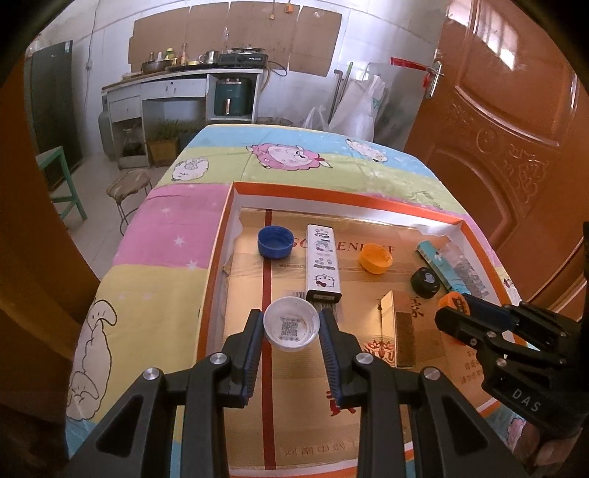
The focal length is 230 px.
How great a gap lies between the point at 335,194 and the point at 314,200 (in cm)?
2.2

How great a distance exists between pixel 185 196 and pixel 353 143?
375mm

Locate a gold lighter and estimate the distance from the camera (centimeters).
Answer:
[396, 324], 14.1 centimeters

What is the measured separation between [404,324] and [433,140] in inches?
34.87

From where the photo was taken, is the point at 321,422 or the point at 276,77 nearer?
the point at 321,422

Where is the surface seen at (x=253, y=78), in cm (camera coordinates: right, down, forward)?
(-25.7, -117.7, 112.2)

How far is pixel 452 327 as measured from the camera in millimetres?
124

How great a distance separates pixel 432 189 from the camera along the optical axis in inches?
14.73

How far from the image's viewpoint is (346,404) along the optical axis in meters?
0.065

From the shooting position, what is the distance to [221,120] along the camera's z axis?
1.304m

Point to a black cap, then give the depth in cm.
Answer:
(425, 281), 18.0 cm

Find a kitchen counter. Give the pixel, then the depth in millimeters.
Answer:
(183, 77), 963 millimeters

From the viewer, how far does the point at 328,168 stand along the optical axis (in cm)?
32.6

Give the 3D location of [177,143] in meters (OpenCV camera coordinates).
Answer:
(-0.859, -0.851, 1.376)

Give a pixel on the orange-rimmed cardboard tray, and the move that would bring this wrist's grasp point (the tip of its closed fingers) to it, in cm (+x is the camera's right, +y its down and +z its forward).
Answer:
[333,193], offset (4.1, -9.9, 8.7)

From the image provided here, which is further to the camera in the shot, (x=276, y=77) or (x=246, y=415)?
(x=276, y=77)

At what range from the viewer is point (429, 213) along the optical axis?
23.8 centimetres

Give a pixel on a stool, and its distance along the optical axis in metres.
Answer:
(129, 183), 0.842 metres

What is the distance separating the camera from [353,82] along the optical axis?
1.154 meters

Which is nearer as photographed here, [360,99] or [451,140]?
[451,140]

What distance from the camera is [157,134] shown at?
135.3cm

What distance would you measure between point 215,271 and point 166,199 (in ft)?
0.452

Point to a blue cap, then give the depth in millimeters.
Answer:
[274, 242], 187 millimeters
